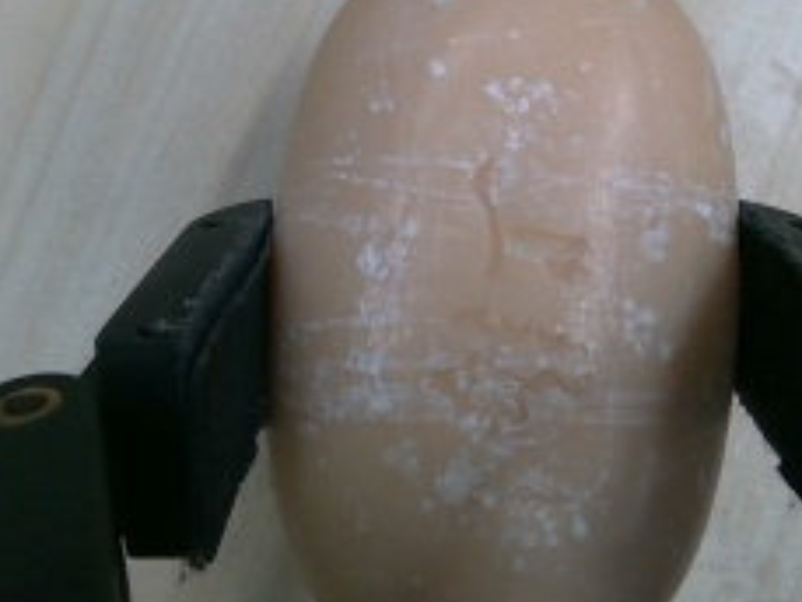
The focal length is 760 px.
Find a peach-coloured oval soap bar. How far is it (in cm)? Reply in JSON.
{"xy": [506, 295], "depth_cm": 7.6}
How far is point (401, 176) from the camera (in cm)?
7.9
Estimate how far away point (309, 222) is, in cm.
8.3
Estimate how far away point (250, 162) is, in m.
0.128
